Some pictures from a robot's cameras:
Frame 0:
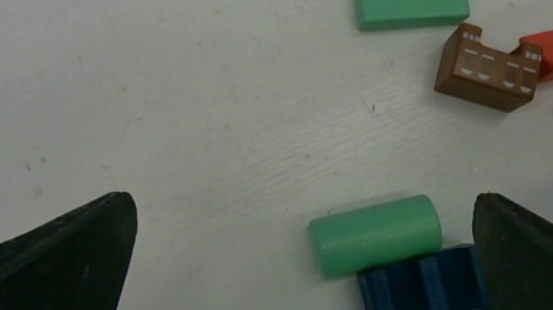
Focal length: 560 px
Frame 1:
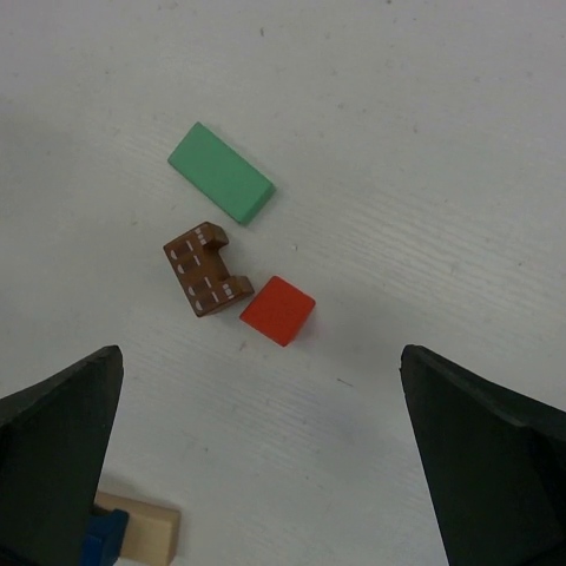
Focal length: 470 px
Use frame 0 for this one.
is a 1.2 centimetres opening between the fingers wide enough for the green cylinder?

No.

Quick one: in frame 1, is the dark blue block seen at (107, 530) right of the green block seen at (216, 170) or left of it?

Left.

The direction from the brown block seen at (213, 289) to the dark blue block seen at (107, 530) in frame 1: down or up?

Down.

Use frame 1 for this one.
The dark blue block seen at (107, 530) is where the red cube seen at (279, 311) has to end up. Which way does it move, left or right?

Left.

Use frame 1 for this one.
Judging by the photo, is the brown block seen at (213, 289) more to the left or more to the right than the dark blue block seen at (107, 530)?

Right.

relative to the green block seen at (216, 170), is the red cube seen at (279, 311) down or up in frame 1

Down.

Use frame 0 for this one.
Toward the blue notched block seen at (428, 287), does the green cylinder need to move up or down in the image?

Down.

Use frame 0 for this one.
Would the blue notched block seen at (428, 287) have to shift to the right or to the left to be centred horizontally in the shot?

Left.

